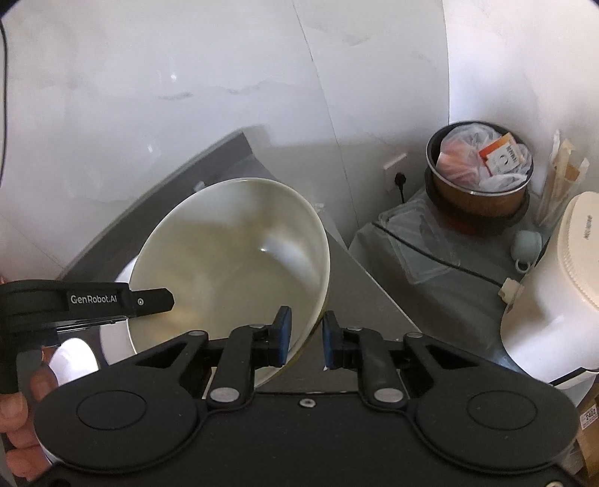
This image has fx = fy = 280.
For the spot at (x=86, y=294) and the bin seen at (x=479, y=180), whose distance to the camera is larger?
bin seen at (x=479, y=180)
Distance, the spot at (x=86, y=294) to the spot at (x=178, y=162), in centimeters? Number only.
35.8
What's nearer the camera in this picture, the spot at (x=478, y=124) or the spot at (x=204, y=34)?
spot at (x=204, y=34)
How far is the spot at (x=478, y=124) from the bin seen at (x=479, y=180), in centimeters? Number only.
16.2
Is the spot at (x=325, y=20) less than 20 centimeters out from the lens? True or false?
False
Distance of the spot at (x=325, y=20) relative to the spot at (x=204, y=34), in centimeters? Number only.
21.2
